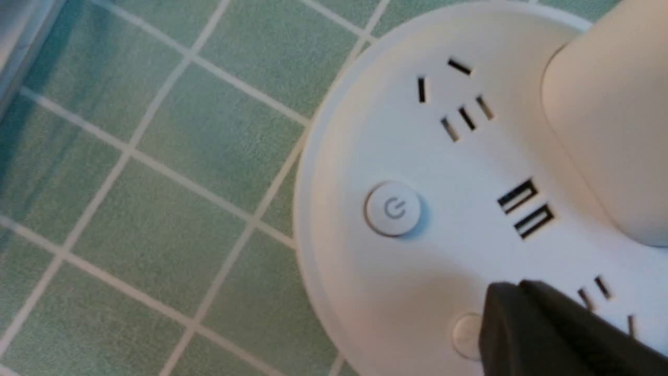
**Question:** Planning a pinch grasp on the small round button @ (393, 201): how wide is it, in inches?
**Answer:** 0.6 inches

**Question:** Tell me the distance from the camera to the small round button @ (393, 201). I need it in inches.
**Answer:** 5.1 inches

